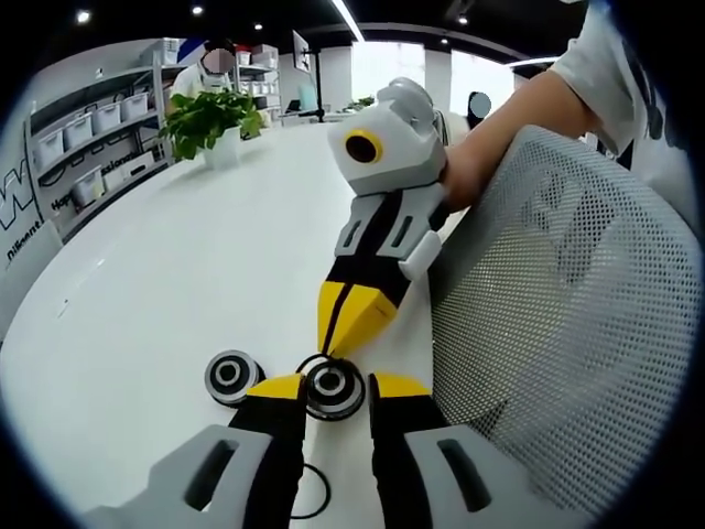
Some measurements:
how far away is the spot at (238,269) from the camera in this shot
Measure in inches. about 9.7 in
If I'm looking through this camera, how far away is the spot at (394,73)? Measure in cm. about 370.4 cm
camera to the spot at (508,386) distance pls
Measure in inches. about 4.6 in
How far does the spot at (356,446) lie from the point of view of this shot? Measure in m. about 0.114 m
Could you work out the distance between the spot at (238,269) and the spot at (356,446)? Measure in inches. about 8.5 in
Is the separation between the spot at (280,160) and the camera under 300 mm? no
